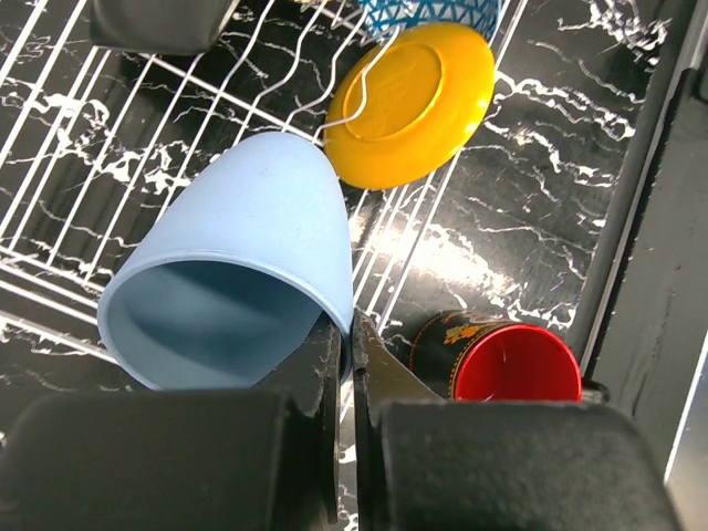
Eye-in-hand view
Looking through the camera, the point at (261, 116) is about 0.39 meters away.
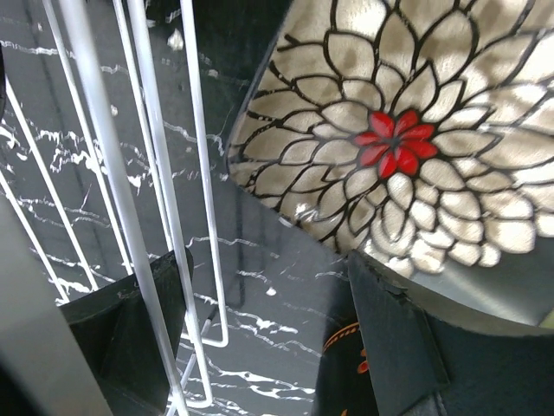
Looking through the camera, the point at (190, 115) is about 0.15 meters away.
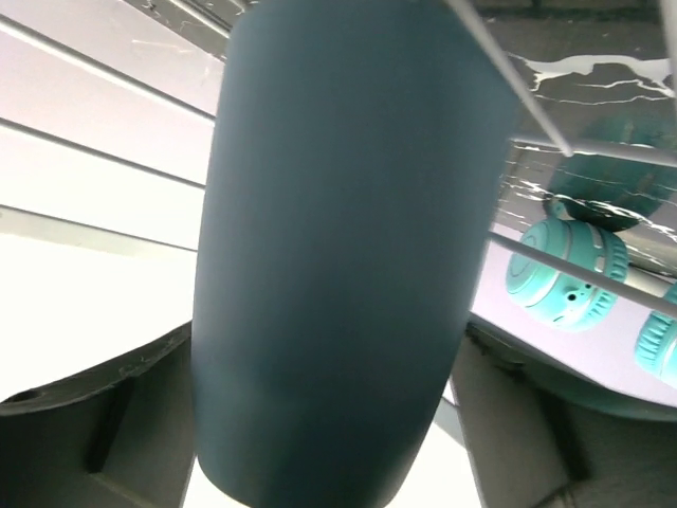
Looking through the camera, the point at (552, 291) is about 0.27 meters away.
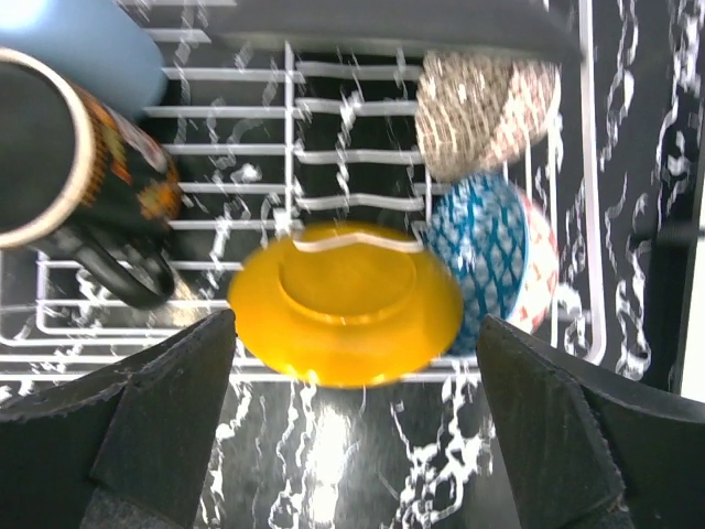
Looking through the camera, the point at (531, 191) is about 0.36 meters away.
